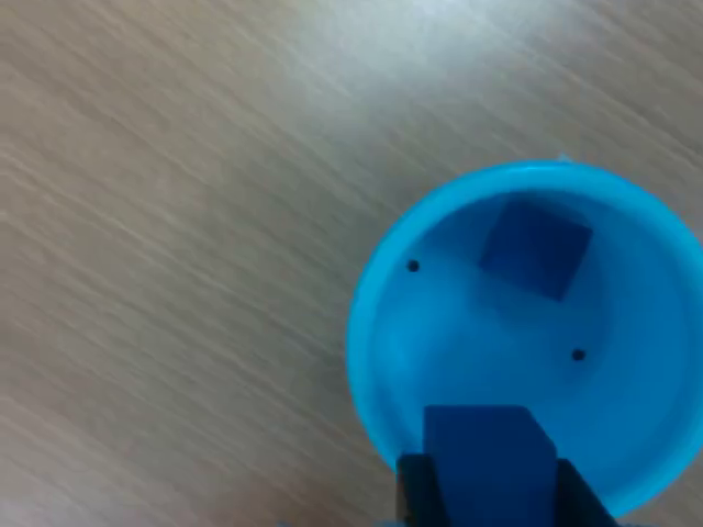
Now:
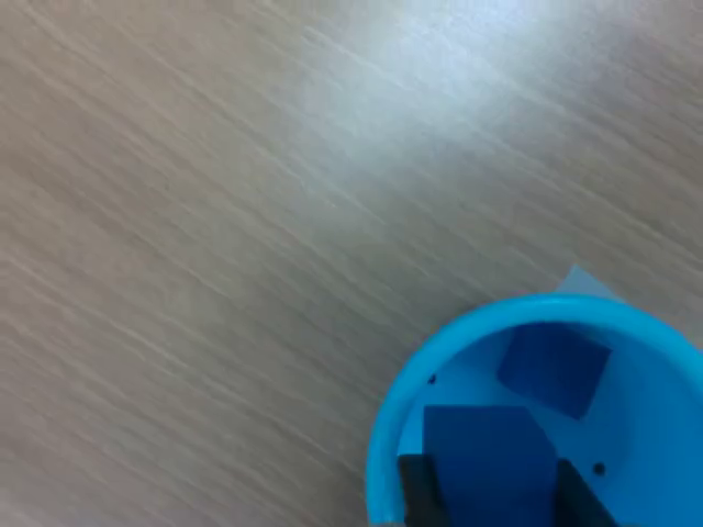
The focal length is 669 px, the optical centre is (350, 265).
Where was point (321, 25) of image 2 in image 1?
out of view
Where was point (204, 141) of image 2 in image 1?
[182, 21]
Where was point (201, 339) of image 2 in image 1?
[182, 226]
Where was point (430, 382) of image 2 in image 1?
[410, 269]
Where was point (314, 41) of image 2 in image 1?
out of view
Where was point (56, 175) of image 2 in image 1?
[32, 57]
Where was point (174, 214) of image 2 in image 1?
[152, 98]
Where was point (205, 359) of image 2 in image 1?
[187, 246]
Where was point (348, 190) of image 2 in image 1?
[329, 73]
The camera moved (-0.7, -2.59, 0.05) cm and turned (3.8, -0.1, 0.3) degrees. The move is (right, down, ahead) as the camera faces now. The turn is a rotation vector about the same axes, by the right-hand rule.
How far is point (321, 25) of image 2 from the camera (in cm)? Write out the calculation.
Match in image 1: out of view, so can't triangulate
Depth by eye ≈ 25.1 cm
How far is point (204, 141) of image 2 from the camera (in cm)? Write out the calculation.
Match in image 1: (182, 21)
Lens distortion: small
Corrected for the turn = (182, 21) rotated by (-3.8, 0.1, -0.3) degrees = (186, 71)
Disparity in y = 71 − 141 = -70 px
Pixels from centre = 71 − 265 = -194 px
Depth = (focal length × move down − pixels from centre × move ahead) ÷ disparity = (669 × (-2.59) − (-194) × 0.05) ÷ (-70) = (-1732.71 − (-9.7)) ÷ (-70) = -1723.01 ÷ (-70) = 24.6 cm
